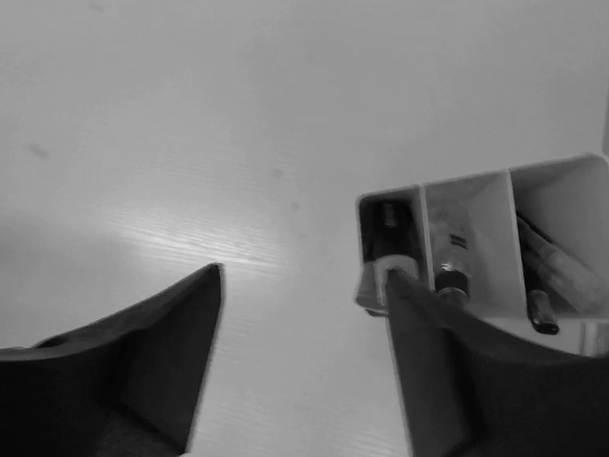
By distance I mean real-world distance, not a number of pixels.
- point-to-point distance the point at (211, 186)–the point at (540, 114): 31.6 centimetres
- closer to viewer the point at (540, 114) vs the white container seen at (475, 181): The white container seen at (475, 181)
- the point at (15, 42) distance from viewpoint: 43.5 centimetres
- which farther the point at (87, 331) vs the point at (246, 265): The point at (246, 265)
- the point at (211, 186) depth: 38.7 centimetres
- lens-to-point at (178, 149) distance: 39.5 centimetres
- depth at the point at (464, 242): 28.2 centimetres
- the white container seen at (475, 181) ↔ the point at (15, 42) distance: 49.9 centimetres
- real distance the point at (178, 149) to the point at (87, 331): 33.4 centimetres
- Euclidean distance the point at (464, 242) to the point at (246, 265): 19.7 centimetres
